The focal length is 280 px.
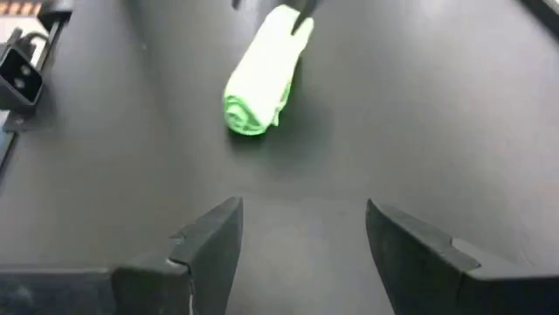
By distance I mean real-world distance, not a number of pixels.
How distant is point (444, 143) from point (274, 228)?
0.712 ft

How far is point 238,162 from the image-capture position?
28.1 centimetres

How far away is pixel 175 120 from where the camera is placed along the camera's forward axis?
0.982 feet

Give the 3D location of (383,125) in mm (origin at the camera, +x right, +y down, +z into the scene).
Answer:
(118, -38, 324)

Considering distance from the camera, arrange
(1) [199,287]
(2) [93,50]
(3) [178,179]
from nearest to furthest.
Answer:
(1) [199,287], (3) [178,179], (2) [93,50]

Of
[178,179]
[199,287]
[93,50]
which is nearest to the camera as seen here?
[199,287]

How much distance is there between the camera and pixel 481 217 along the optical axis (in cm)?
27.7

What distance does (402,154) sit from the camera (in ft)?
1.003

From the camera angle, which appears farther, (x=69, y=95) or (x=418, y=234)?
(x=69, y=95)

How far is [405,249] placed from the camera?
0.076 m

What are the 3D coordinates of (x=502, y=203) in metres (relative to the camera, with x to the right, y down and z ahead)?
(0.228, 0.046, 0.287)

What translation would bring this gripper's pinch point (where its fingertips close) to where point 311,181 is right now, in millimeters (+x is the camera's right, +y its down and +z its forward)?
(20, 4, 170)

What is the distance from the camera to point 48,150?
0.878 feet

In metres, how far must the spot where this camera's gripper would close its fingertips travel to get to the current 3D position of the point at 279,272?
0.146

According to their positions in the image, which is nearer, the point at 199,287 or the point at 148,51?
the point at 199,287

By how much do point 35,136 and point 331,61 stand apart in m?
0.338

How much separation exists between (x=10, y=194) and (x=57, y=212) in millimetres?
46

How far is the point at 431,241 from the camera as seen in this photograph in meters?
0.069

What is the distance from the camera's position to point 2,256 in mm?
218

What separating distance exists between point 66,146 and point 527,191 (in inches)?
18.62

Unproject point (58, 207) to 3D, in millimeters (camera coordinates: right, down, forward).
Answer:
(-192, 42, 241)

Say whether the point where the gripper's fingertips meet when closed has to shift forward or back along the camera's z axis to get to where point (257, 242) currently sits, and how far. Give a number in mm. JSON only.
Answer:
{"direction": "forward", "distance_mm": 135}

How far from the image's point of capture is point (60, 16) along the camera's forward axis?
0.369 m

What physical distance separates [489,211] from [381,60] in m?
0.222

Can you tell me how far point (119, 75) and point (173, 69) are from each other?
0.060 metres

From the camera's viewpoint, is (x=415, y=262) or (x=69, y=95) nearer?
(x=415, y=262)

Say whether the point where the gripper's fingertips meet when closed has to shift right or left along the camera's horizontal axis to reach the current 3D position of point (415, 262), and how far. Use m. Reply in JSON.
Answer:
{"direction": "right", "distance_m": 0.024}
